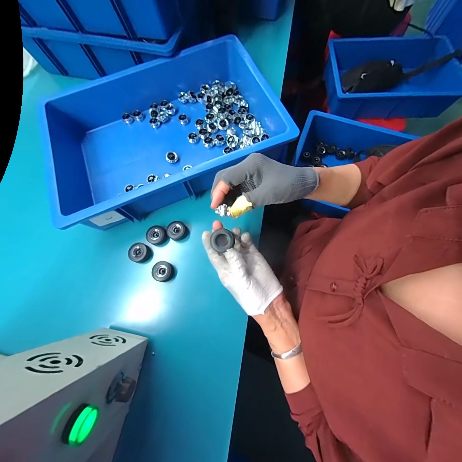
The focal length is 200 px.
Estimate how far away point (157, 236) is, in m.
0.397
